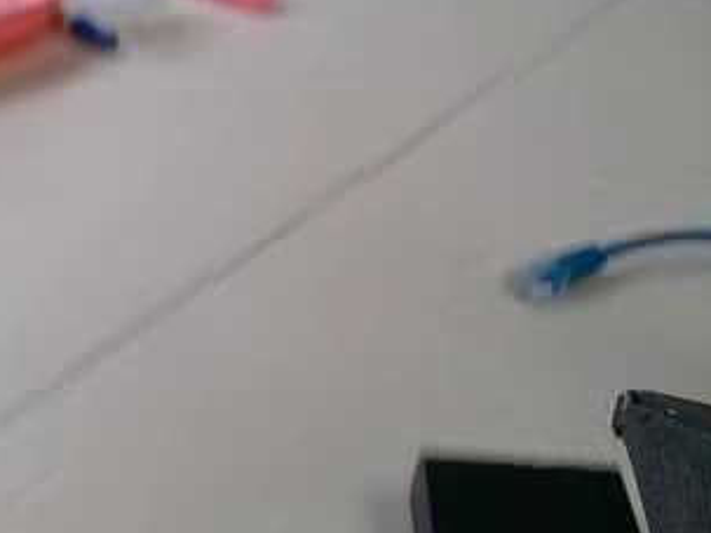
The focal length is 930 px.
Prompt: Note to self: check how much farther the point at 90,376 is from the camera than the point at 679,480. Tell me briefly.
Response: About 179 millimetres.

Prompt: Say how much deeper the point at 181,306 sits than the point at 515,510. Tell me briefly.
Response: 80 millimetres, approximately.

Prompt: i need the depth for the point at 414,102
Tell me briefly.
Response: Depth: 456 millimetres.

Prompt: Q: distance between the point at 515,510 and the point at 90,376? Tell me briefly.
Response: Straight line: 130 millimetres.

Prompt: The point at 414,102 to the point at 181,306, how far? Tell me briefly.
Response: That's roughly 193 millimetres.

Prompt: Distance from camera to the point at 515,508: does it exceed 100 millimetres? (Y/N)
Response: Y.

Prompt: Give me the direct distance from the point at 515,508 to the point at 36,433. Tell me briefly.
Response: Somewhere around 131 millimetres.

